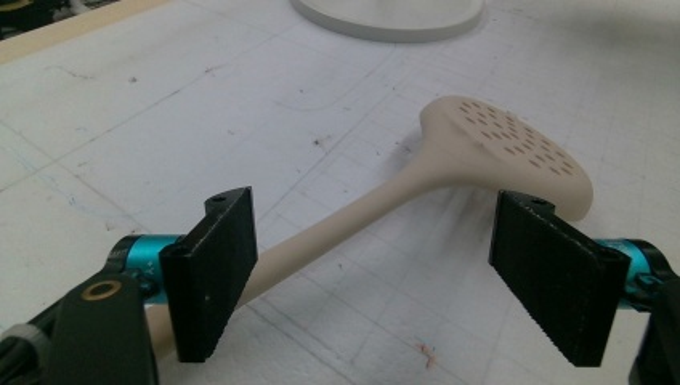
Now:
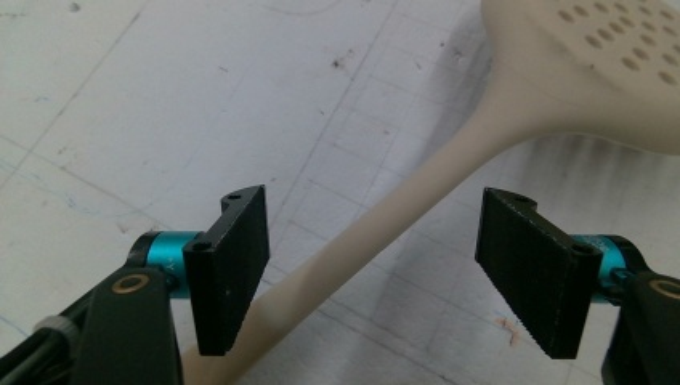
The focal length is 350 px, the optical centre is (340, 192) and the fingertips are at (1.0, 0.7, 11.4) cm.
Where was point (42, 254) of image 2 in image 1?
[27, 236]
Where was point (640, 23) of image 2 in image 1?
[524, 139]
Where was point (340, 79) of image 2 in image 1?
[318, 152]
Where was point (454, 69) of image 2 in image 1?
[404, 159]
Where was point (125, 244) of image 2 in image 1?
[108, 241]
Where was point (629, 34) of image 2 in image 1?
[514, 140]
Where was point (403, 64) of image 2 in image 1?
[367, 151]
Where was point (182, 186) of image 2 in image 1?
[171, 203]
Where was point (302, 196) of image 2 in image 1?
[268, 225]
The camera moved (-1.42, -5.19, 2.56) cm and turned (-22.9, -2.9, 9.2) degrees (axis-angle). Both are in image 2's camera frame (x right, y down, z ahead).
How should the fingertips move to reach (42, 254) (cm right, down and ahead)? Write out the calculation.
Same point in image 1: (27, 236)
Lens distortion: small
Corrected for the turn = (27, 236) rotated by (22.9, 2.9, -9.2) degrees = (56, 143)
Parallax in y = 143 - 254 = -111 px
Pixels from centre = 143 - 192 = -49 px
Depth = (focal length * move down - pixels from centre * move ahead) / parallax = (350 * (-5.19) - (-49) * 2.56) / (-111) = (-1816.5 - (-125.44)) / (-111) = -1691.06 / (-111) = 15.2 cm
Right of the camera: about -13.1 cm
Down from the camera: about 2.7 cm
Offset = (right, down, depth) - fingertips = (-13.1, 2.7, 15.2) - (1.0, 0.7, 11.4) = (-14.1, 2.0, 3.8) cm
Is that point where the fingertips would close? no
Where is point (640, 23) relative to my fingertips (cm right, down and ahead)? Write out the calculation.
Same point in image 1: (524, 139)
Lens distortion: small
Corrected for the turn = (524, 139) rotated by (22.9, 2.9, -9.2) degrees = (558, -67)
Parallax in y = -67 - 23 = -90 px
Pixels from centre = -67 - 192 = -259 px
Depth = (focal length * move down - pixels from centre * move ahead) / parallax = (350 * (-5.19) - (-259) * 2.56) / (-90) = (-1816.5 - (-663.04)) / (-90) = -1153.46 / (-90) = 12.8 cm
Right of the camera: about 11.1 cm
Down from the camera: about -6.3 cm
Offset = (right, down, depth) - fingertips = (11.1, -6.3, 12.8) - (1.0, 0.7, 11.4) = (10.1, -7.0, 1.4) cm
Is that point where the fingertips would close? no
